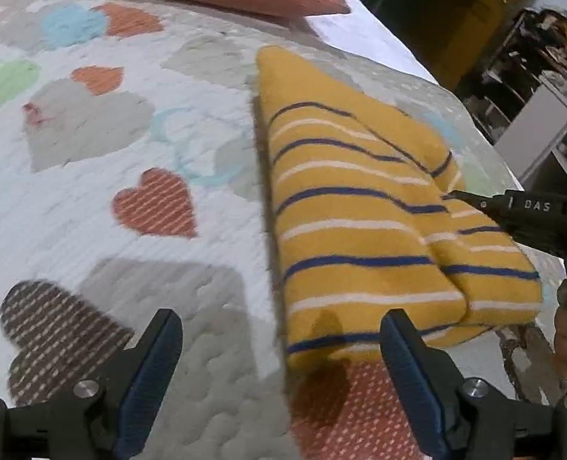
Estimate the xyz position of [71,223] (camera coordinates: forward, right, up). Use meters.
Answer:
(0.195, -0.128, 0.003)

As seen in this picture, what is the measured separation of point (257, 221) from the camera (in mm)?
254

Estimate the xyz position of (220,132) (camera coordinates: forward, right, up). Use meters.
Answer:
(0.304, -0.055, 0.084)

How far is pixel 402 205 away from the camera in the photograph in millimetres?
223

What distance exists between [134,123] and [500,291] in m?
0.305

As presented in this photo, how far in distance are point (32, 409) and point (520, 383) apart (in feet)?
1.085

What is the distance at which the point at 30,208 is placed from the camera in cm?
18.7

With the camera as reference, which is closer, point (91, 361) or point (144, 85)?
point (91, 361)

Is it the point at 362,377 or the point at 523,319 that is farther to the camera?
the point at 523,319

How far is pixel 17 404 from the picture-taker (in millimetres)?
119

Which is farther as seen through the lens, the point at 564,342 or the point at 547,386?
the point at 547,386

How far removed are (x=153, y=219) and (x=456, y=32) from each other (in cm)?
292.6

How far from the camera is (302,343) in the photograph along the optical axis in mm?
171

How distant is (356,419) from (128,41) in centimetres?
42.7

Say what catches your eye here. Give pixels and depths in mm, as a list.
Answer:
- heart-patterned quilt (61,189): 206 mm
- yellow striped sweater (382,231): 200 mm

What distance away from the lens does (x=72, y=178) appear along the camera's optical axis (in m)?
0.215

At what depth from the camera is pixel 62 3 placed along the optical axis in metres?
0.336

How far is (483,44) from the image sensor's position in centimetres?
206.6
